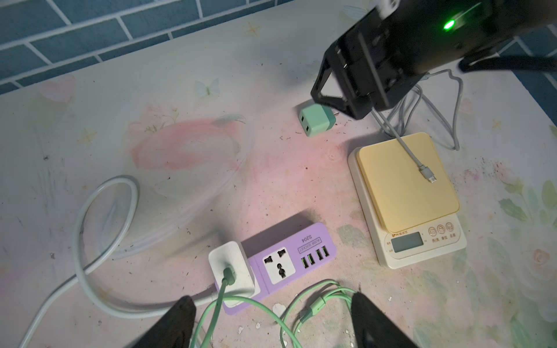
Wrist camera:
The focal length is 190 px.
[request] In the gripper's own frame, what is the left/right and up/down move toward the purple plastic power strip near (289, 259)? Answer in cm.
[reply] 2.2 cm right, 10.4 cm down
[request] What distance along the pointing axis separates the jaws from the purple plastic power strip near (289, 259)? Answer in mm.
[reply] Roughly 122 mm
